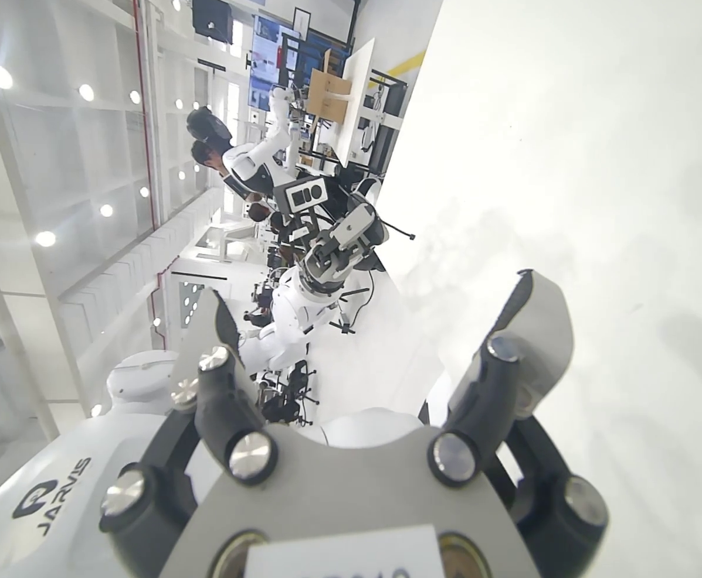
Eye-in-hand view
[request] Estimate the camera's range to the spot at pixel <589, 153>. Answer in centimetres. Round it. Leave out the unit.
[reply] 20
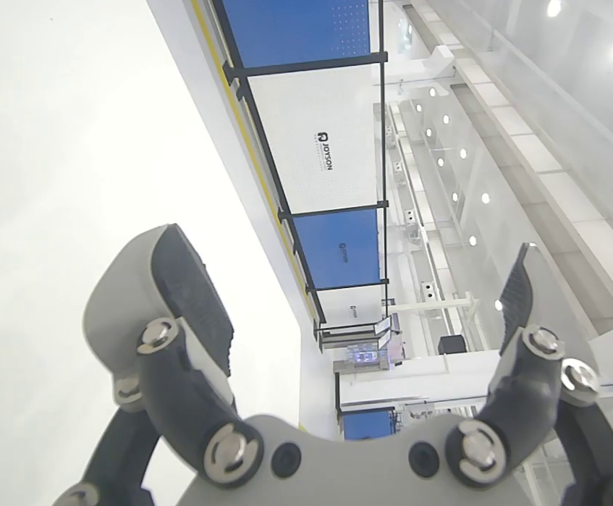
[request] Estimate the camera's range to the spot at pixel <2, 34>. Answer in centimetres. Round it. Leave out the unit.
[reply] 22
